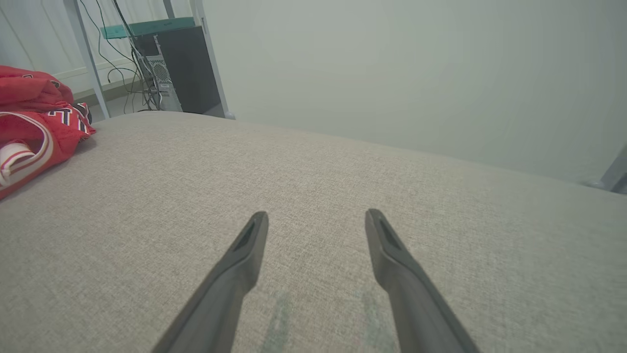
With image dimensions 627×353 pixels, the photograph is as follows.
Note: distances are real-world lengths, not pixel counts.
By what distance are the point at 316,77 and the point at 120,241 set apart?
50.3 cm

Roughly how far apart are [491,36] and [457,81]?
83 millimetres

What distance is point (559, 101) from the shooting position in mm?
393

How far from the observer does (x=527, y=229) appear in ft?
0.580

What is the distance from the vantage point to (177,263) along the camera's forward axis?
159 millimetres

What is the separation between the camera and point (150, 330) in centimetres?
12.5

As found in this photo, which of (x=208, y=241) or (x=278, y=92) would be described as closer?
(x=208, y=241)

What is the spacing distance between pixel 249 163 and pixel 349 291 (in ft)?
0.579

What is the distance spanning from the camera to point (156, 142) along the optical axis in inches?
12.96

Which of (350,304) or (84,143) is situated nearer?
(350,304)

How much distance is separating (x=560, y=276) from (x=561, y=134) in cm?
42.0

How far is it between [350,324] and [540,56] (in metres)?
0.511

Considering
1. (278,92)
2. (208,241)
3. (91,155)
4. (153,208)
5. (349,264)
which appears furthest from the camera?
(278,92)

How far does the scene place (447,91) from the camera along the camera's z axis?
0.464 m

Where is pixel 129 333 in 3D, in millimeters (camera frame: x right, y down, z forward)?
(-98, 84, 124)

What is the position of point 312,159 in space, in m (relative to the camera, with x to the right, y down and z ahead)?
(0.000, -0.018, 0.273)

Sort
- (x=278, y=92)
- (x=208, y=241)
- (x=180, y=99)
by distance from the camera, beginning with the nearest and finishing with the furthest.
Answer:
(x=208, y=241) < (x=278, y=92) < (x=180, y=99)

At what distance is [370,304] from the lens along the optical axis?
0.132 m

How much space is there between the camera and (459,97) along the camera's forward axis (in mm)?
461

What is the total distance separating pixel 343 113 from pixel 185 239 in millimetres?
485

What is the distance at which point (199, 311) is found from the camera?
6.2 centimetres

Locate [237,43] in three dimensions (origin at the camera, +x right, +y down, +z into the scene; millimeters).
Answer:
(-190, -332, 603)

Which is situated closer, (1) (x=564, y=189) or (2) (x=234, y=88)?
(1) (x=564, y=189)
